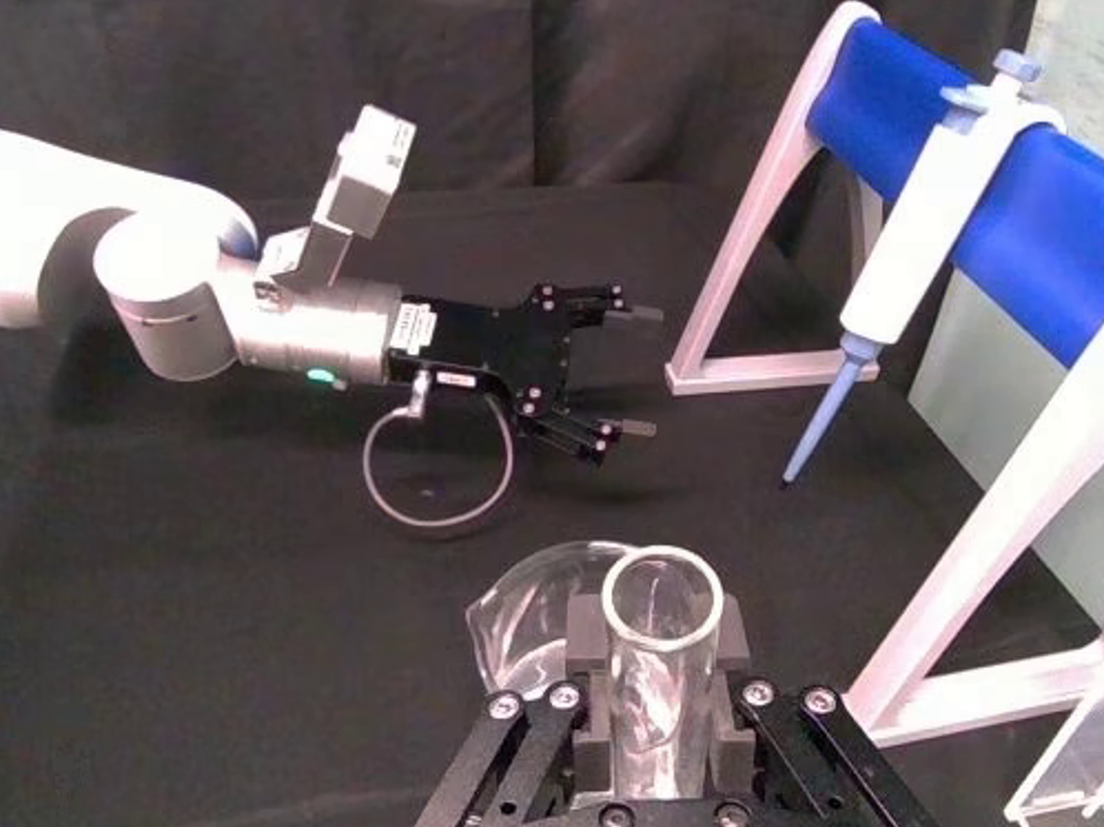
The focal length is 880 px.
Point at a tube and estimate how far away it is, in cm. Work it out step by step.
Pixel: (663, 597)
Edge pixels: (610, 672), (712, 672)
Apparent size = 712 - 610 = 102 px
Real size: about 1.6 cm
Depth = focal length * real size / apparent size = 880 * 1.6 / 102 = 13.8 cm
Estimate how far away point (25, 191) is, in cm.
45.8
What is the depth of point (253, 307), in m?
0.46
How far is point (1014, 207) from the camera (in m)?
0.37
